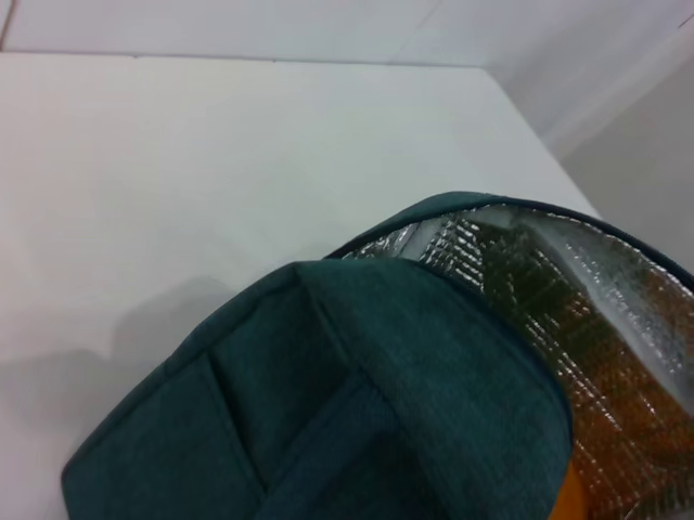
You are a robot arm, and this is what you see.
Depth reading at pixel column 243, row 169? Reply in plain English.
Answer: 45.7cm from the camera.
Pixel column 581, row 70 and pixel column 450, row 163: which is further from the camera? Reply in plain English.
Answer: Pixel column 581, row 70, by depth.
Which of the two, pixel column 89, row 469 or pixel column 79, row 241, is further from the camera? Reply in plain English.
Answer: It's pixel column 79, row 241.
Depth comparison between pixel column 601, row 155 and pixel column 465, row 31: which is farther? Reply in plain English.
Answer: That's pixel column 601, row 155.
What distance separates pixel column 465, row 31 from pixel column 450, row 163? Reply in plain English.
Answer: approx 15.7cm
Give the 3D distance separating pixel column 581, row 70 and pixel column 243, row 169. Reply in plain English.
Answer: Roughly 79.9cm.
